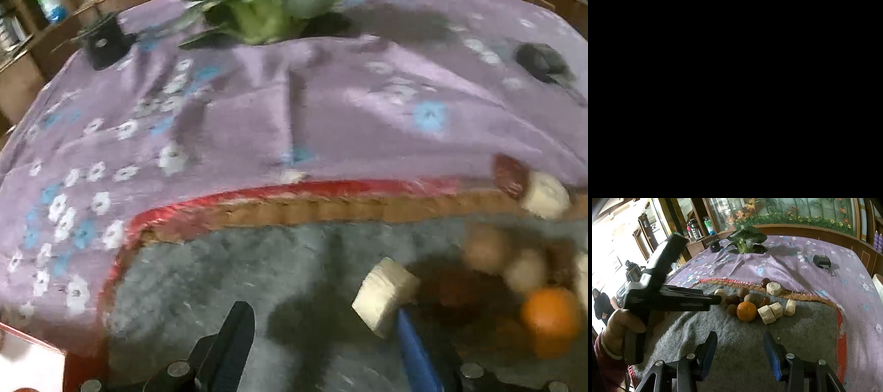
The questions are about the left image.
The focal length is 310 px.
* **the pale chunk located at column 386, row 297 grip opening:** 1.7 cm
* **camera range to the pale chunk located at column 386, row 297:** 11.2 cm
* **length (the pale chunk located at column 386, row 297):** 2.6 cm
